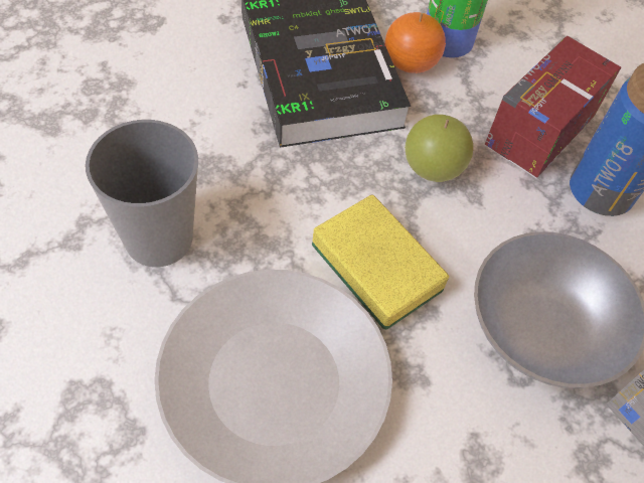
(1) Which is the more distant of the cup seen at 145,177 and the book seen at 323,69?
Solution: The book.
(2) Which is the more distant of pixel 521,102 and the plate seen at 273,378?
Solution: Pixel 521,102.
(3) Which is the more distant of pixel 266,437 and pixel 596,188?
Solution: Pixel 596,188.
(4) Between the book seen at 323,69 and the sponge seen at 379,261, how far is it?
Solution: 22.8 centimetres.
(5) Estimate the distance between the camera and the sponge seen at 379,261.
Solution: 64.9 centimetres.
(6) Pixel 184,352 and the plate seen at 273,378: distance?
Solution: 7.5 centimetres.
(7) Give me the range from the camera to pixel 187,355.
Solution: 60.4 centimetres.
